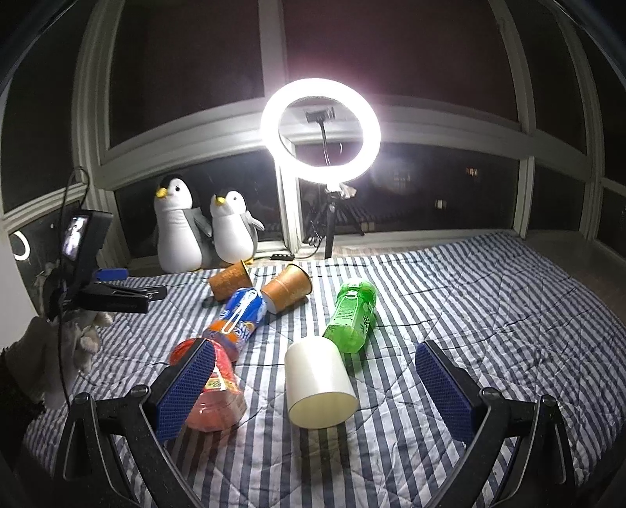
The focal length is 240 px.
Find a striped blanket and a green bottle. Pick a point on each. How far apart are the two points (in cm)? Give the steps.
Striped blanket: pixel (507, 314), depth ≈ 34.3 cm
Green bottle: pixel (355, 304), depth ≈ 34.8 cm
Difference across the image ≈ 30.6 cm
Depth difference = 34.8 - 34.3 = 0.5 cm
Total distance = sqrt(difference across the image^2 + depth difference^2) = sqrt(30.6^2 + 0.5^2) = 30.6 cm
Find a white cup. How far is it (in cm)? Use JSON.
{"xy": [322, 399], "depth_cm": 20.9}
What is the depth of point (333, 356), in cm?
26.0
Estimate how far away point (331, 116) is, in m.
0.493
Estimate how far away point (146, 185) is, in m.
0.640
